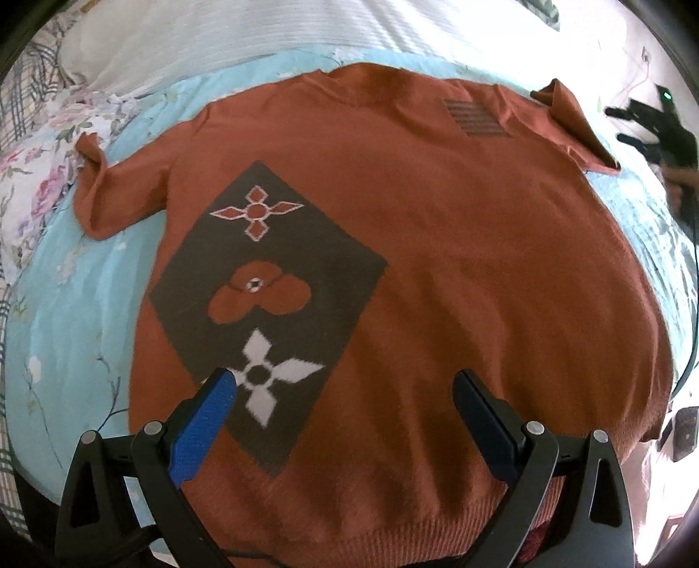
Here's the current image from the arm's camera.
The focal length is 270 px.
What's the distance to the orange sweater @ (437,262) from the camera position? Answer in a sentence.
From the viewpoint of this photo, the orange sweater @ (437,262) is 7.2 inches away.
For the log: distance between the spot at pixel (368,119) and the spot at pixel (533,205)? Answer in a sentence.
The segment joining the spot at pixel (368,119) and the spot at pixel (533,205) has a length of 8.0 inches.
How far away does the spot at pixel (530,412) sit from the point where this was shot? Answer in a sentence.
The picture puts the spot at pixel (530,412) at a depth of 5.1 inches.
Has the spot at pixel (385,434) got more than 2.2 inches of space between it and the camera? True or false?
True.
